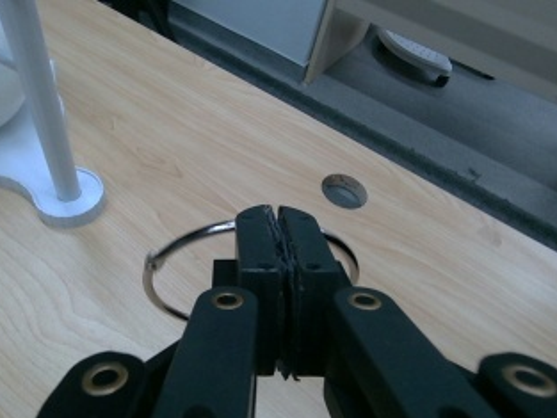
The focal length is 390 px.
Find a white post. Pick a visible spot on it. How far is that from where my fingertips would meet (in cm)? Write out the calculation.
Where the fingertips would meet: pixel (268, 235), depth ≈ 11.2 cm
White post: pixel (40, 75), depth ≈ 24.1 cm
Ahead = object depth − fingertip depth = 24.1 − 11.2 = 12.9 cm
Right of the fingertips ≈ -13.3 cm
Down from the fingertips ≈ -9.3 cm
Distance = √(ahead² + right² + down²) = √(12.9² + (-13.3)² + (-9.3)²) = 20.7 cm
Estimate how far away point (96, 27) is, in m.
0.545
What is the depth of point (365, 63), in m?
1.823
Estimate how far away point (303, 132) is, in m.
0.460
